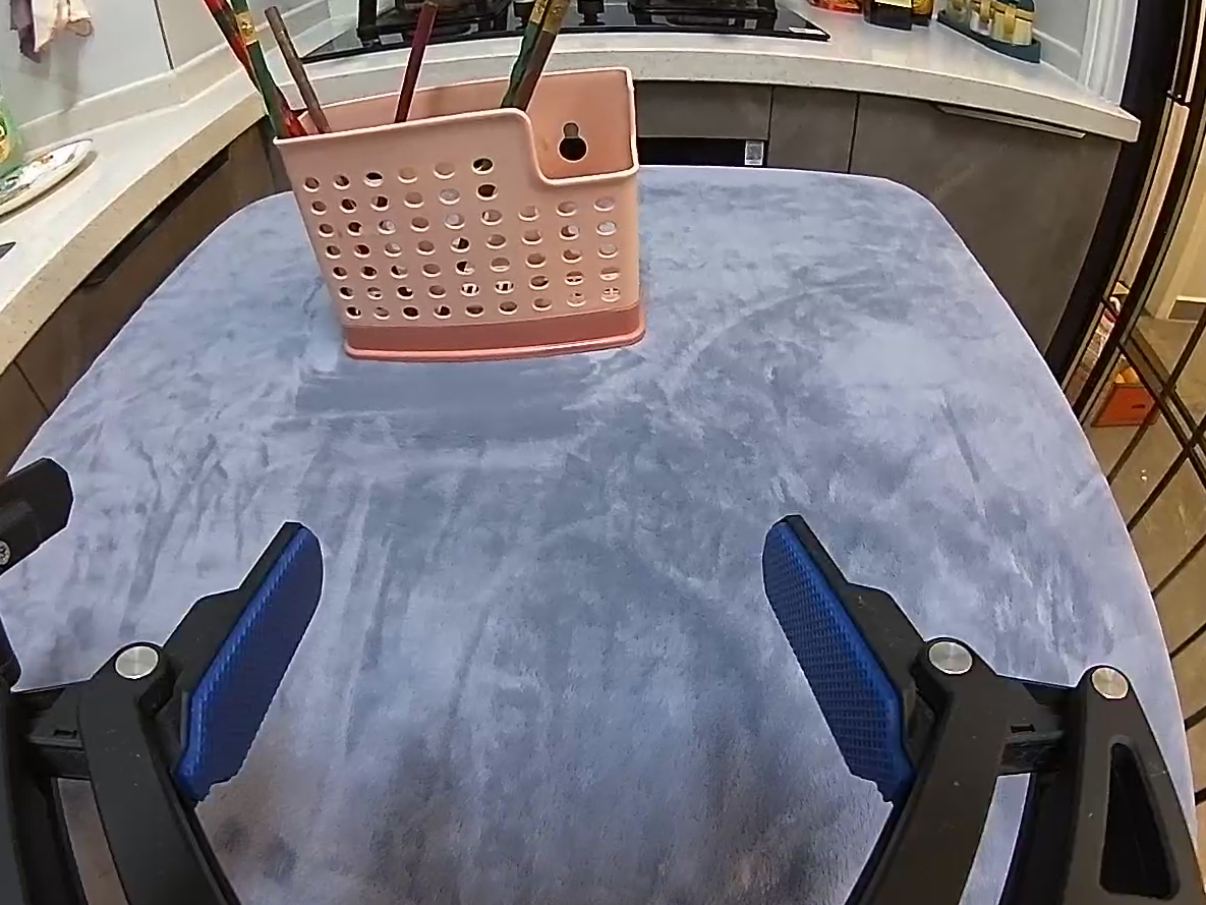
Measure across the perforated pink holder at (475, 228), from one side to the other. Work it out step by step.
Real span ≈ 15.7 cm
Opposite edges: (451, 86), (481, 358)
Span in the image = √((481 - 451)² + (358 - 86)²) = 274 px
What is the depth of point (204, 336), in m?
0.417
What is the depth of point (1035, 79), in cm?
67.0
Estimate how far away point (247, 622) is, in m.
0.085
